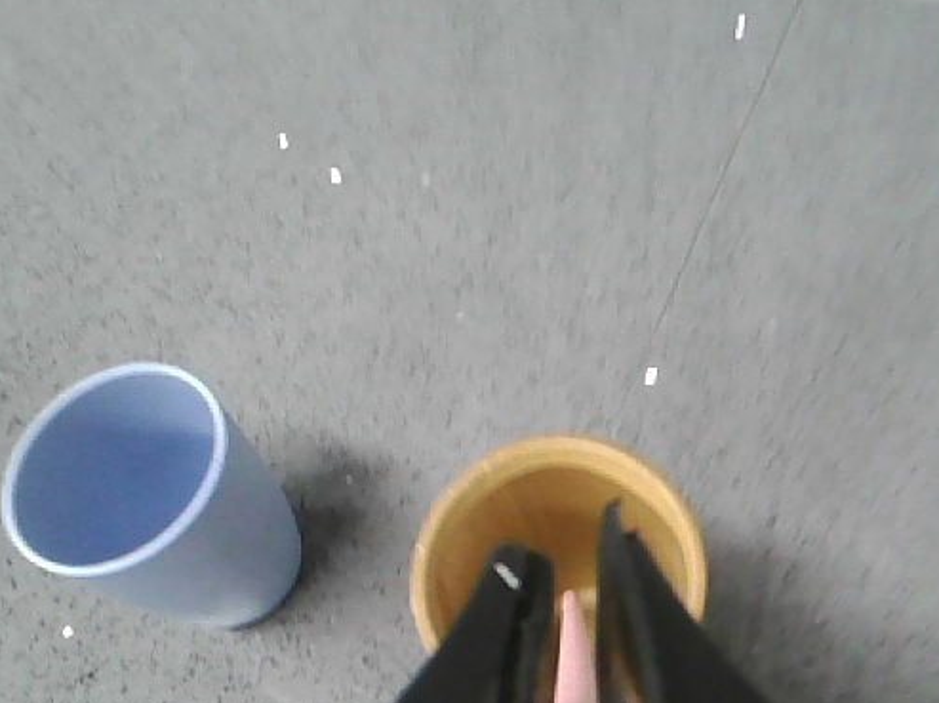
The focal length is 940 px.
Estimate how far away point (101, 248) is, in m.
0.531
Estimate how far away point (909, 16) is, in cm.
53.7
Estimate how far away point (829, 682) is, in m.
0.356
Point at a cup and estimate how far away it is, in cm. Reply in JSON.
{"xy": [138, 494], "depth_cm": 37.8}
